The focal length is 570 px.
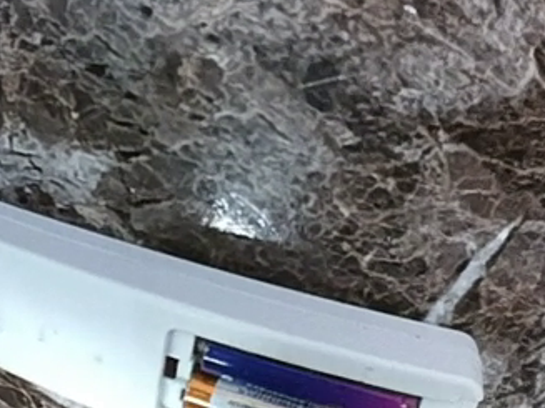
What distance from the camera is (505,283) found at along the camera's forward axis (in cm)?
11.3

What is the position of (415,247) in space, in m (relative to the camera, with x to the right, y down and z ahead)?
(0.029, 0.009, 0.115)

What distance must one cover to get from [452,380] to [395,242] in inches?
1.21

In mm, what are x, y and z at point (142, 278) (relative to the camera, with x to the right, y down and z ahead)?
(-25, 15, 110)

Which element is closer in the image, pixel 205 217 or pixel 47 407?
pixel 205 217

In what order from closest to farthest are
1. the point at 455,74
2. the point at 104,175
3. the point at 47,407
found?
1. the point at 455,74
2. the point at 104,175
3. the point at 47,407

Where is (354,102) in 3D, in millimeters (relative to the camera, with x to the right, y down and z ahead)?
(16, -20, 110)

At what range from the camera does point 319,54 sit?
0.109 metres

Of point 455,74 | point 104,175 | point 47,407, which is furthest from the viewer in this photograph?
point 47,407

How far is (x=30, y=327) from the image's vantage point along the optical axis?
0.377ft

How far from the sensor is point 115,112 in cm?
12.1

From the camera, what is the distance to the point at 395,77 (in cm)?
10.7

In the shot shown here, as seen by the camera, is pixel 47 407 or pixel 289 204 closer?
pixel 289 204

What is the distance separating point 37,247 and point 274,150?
5.3 centimetres

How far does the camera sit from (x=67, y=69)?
0.396 feet

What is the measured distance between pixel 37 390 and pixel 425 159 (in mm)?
121

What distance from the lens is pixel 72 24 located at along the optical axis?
11.8cm

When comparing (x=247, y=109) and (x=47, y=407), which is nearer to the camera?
(x=247, y=109)

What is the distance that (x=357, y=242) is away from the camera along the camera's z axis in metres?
0.117

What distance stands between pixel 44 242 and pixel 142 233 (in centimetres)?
2.3

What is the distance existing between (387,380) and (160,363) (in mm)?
44

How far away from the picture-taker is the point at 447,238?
4.45 inches

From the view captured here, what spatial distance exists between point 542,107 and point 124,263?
8.9 cm
